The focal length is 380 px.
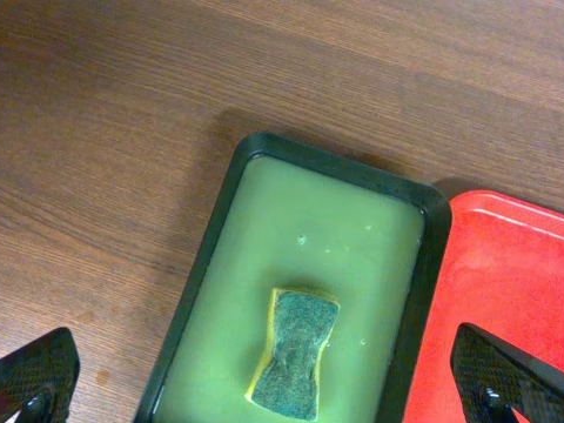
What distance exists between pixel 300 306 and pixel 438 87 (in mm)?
265

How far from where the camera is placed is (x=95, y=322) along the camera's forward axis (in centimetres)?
31.8

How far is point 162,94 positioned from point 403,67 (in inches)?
9.73

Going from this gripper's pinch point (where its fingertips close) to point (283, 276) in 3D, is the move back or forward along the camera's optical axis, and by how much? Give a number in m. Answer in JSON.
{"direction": "forward", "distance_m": 0.239}

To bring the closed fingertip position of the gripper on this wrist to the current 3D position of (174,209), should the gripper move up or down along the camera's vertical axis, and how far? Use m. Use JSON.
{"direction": "up", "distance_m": 0.036}

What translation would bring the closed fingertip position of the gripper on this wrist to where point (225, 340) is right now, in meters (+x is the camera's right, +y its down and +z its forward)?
(-0.044, 0.074, 0.224)

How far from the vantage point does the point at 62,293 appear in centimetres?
32.2

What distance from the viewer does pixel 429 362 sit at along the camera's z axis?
12.92 inches

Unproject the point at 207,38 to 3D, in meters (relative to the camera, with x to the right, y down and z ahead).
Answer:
(-0.078, -0.179, 0.391)

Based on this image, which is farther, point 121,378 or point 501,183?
point 501,183

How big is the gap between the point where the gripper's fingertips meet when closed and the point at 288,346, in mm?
219

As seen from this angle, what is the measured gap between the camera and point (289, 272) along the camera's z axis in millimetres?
336

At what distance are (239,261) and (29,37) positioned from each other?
31.6 centimetres

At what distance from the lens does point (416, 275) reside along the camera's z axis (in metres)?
0.34

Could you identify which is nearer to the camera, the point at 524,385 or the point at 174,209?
the point at 524,385

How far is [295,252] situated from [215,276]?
0.07 meters

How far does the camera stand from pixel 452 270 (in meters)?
0.35

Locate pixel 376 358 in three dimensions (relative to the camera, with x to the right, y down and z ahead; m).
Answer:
(0.079, 0.124, 0.323)

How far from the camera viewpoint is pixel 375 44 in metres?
0.40

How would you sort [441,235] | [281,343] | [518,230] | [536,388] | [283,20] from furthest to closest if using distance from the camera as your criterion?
[283,20], [518,230], [441,235], [281,343], [536,388]

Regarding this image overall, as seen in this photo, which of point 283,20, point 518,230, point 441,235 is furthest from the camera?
point 283,20

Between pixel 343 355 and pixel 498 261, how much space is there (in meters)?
0.17

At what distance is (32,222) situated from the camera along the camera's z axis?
0.33 meters

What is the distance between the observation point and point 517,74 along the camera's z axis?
0.41 meters

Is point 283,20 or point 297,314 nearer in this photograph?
point 297,314

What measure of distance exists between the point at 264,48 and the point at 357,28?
102 mm

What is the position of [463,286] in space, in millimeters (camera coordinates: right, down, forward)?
(162, 67, 346)
